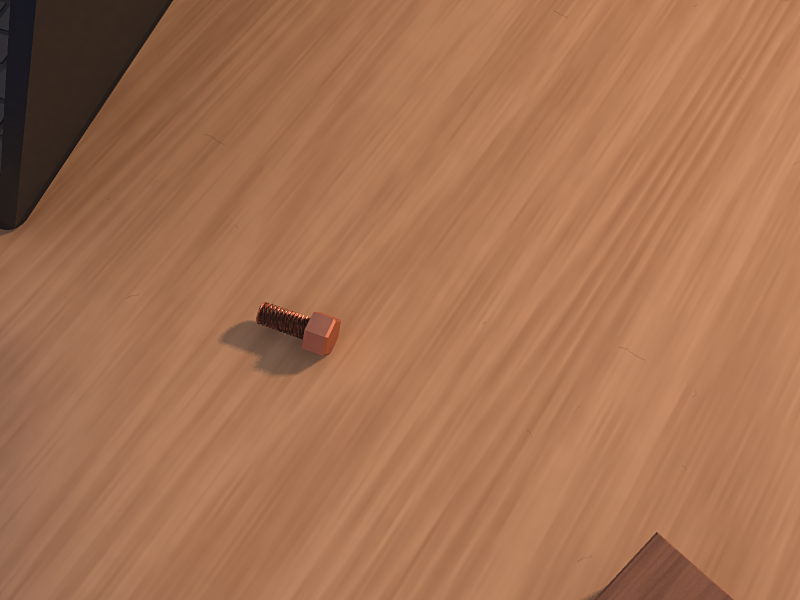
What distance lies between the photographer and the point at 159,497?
39.4cm

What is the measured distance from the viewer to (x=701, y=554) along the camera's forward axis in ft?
1.25

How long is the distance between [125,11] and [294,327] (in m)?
0.15

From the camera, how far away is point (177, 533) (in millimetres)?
386

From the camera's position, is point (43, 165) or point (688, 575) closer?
point (688, 575)

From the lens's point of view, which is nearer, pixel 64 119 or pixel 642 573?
pixel 642 573

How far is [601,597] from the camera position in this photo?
0.32m

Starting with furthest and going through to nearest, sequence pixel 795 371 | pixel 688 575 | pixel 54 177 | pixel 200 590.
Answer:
pixel 54 177, pixel 795 371, pixel 200 590, pixel 688 575

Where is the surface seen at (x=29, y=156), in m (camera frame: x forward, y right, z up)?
(0.403, -0.144, 0.056)

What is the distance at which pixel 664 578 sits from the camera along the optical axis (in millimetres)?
324

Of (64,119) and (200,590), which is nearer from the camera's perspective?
(200,590)

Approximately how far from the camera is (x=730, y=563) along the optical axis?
378 mm

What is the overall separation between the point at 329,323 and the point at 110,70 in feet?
0.54

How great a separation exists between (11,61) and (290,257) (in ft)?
0.49

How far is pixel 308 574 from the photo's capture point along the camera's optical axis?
1.240ft

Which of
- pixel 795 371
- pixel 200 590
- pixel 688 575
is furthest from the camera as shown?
pixel 795 371

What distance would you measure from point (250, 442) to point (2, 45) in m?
0.24

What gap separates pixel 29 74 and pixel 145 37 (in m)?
0.18

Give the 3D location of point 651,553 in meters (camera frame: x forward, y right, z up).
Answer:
(0.328, 0.080, -0.081)

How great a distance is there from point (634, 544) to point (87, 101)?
296 mm

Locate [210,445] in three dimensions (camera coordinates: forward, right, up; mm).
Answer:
(404, -74, -57)

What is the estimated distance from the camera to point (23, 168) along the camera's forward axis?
40.4cm

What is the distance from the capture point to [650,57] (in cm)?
50.3
